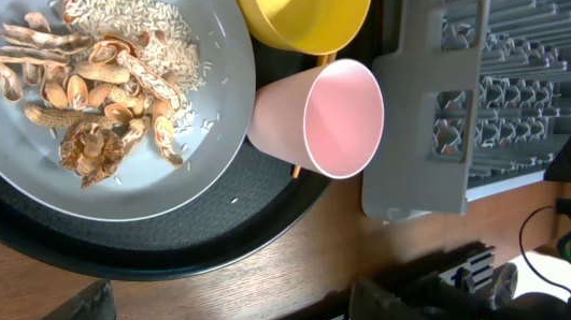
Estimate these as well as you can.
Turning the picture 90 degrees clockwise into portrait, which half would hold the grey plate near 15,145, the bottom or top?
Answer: top
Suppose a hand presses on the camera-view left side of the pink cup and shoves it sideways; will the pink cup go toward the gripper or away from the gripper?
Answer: away from the gripper
